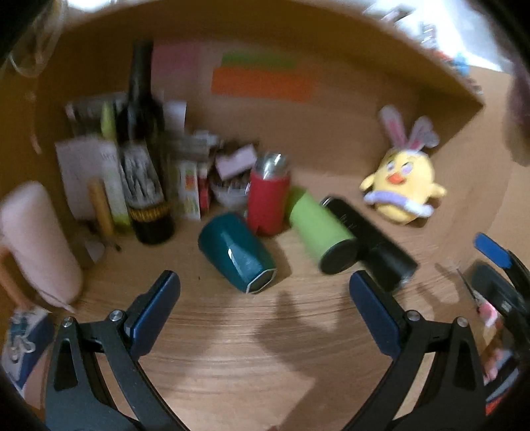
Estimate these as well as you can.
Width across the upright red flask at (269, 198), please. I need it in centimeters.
~6 cm
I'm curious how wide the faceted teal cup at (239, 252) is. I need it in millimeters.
~61 mm
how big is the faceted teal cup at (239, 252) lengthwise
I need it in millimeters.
~104 mm
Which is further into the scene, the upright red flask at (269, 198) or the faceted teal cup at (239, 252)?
The upright red flask
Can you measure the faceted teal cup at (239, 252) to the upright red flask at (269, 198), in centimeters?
~10 cm
